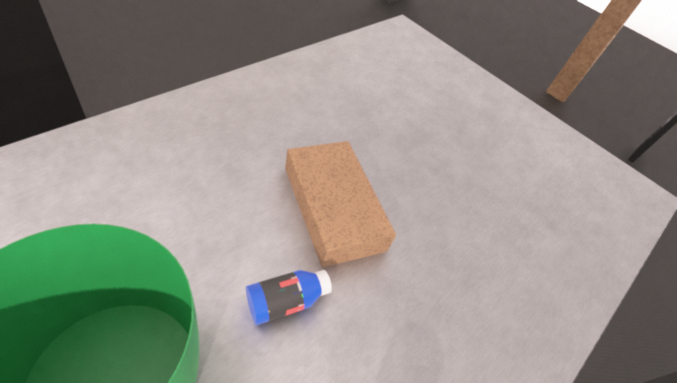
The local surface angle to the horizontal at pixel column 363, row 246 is 90°.
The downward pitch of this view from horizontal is 50°.
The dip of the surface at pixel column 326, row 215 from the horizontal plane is 0°.
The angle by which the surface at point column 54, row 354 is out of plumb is 90°.
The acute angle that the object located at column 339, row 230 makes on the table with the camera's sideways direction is 70°.
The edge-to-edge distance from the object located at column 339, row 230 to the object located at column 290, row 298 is 2 centimetres.
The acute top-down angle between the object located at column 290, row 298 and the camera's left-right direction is 23°.
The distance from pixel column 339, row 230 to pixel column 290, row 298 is 12 centimetres.
